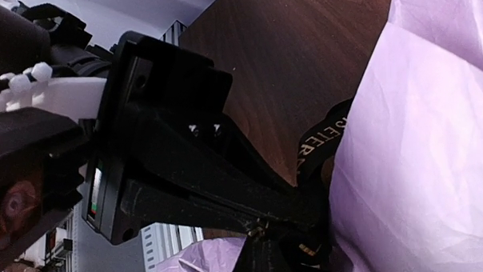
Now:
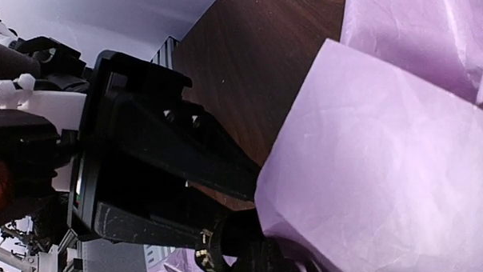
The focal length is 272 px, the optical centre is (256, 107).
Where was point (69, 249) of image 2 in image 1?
[58, 228]
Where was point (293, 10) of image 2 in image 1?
[309, 5]
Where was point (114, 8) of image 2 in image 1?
out of view
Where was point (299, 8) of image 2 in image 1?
[316, 4]
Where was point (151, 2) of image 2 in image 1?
out of view
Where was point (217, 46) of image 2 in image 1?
[228, 33]
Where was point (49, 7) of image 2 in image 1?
out of view
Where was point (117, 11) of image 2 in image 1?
out of view
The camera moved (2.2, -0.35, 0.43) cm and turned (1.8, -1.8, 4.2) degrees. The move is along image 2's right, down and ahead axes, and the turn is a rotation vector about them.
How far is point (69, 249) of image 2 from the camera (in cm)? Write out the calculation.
In image 1: (58, 228)
Lens distortion: too large to triangulate
Depth: about 59.0 cm
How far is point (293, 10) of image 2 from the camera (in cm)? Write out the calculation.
In image 1: (309, 5)
Lens distortion: too large to triangulate
Depth: about 30.6 cm
